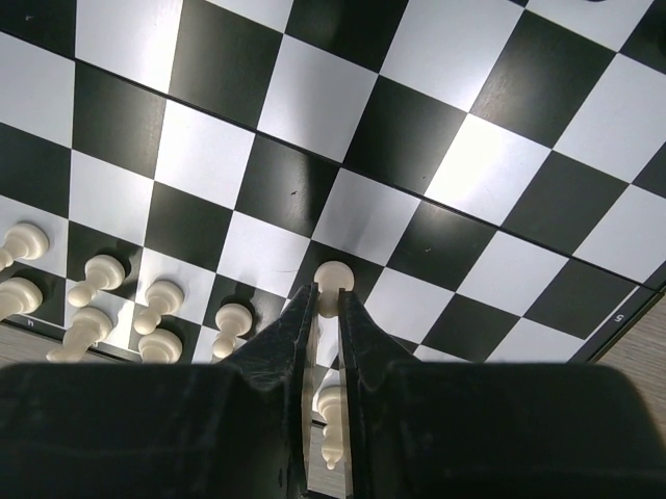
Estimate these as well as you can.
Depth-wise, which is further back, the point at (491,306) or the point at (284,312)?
The point at (491,306).
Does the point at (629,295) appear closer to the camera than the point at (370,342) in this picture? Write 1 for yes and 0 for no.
0
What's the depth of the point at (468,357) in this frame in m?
0.184 meters.
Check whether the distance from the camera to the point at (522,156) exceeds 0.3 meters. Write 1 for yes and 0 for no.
0
